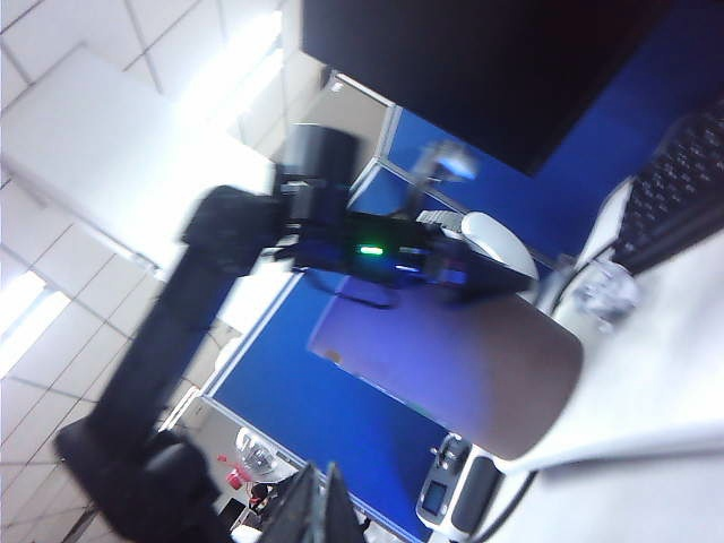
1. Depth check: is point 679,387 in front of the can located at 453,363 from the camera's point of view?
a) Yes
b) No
a
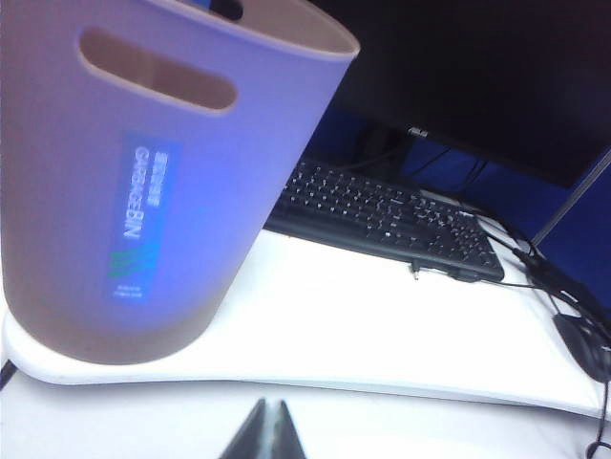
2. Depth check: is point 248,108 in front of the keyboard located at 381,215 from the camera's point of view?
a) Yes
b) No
a
